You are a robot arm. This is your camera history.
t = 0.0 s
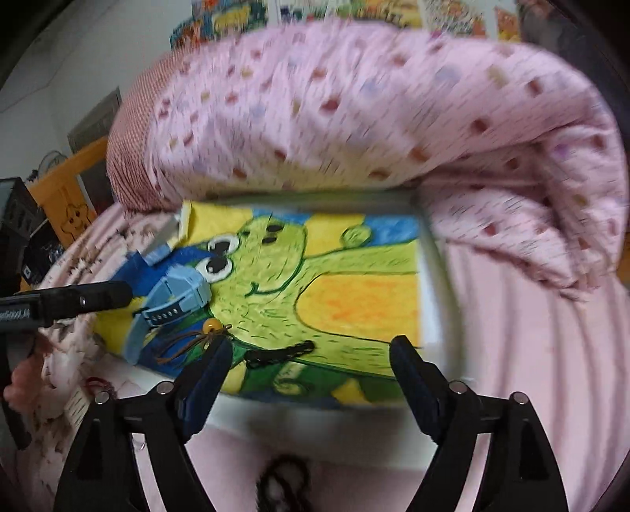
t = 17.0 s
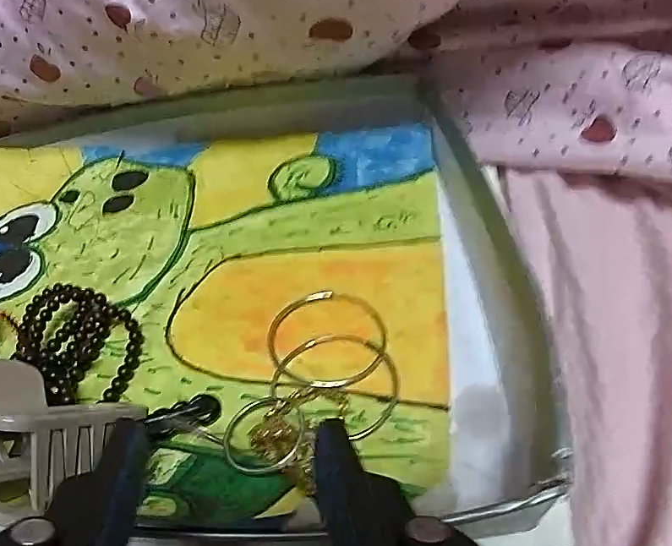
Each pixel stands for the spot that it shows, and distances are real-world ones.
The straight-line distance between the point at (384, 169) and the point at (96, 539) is 23 centimeters.
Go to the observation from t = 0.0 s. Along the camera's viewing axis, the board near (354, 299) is 22 centimeters out.
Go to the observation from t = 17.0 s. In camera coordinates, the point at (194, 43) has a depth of 22 centimeters.
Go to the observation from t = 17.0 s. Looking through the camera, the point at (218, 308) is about 21 centimeters away.
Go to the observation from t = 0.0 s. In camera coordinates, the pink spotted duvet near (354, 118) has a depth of 17 centimeters.
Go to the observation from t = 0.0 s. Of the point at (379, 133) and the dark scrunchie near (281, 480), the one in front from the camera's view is the dark scrunchie near (281, 480).
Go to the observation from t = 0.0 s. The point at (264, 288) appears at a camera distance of 24 centimeters.
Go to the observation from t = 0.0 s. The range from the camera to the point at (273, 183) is 27 centimeters.
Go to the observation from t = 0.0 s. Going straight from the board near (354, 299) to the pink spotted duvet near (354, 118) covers 16 centimeters.
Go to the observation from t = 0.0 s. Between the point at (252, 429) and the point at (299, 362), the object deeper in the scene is the point at (299, 362).
